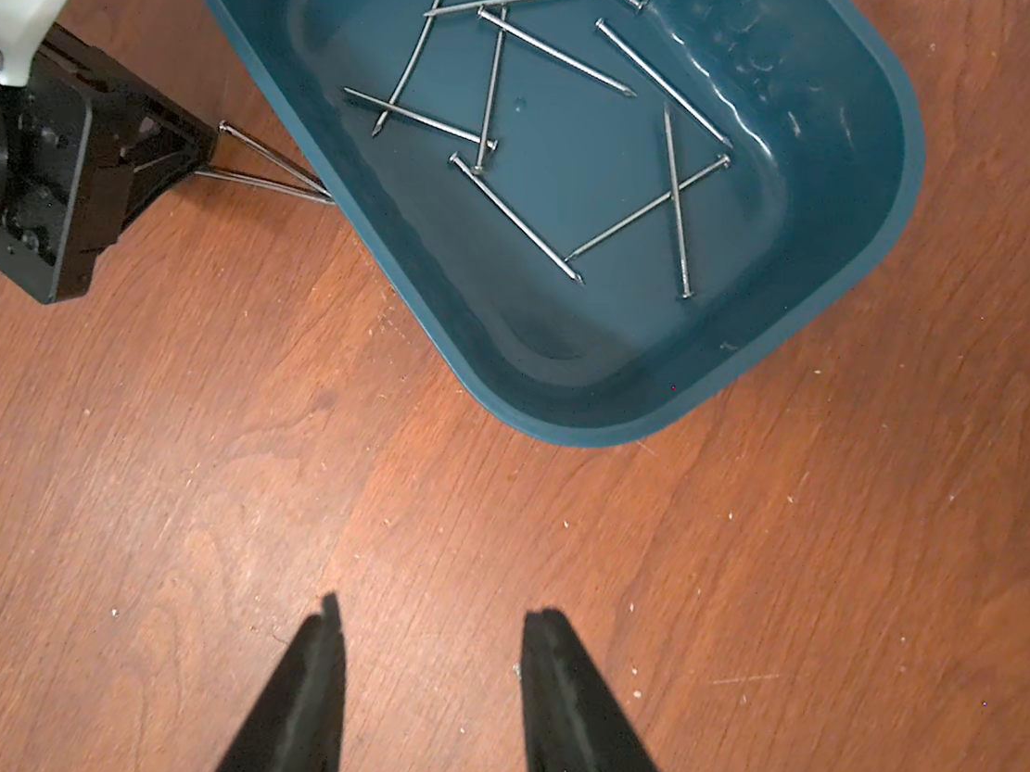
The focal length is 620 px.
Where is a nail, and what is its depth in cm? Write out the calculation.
Location: (483, 15)
Endpoints: (477, 11), (635, 96)
Size in pixels = sqrt((635 - 477)^2 + (96 - 11)^2) = 179 px
Real size ≈ 7.5 cm
Distance from the camera = focal length * real size / size in pixels = 620 * 7.5 / 179 = 26.0 cm
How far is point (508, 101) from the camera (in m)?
0.268
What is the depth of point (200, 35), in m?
0.287
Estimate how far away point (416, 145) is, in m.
0.270
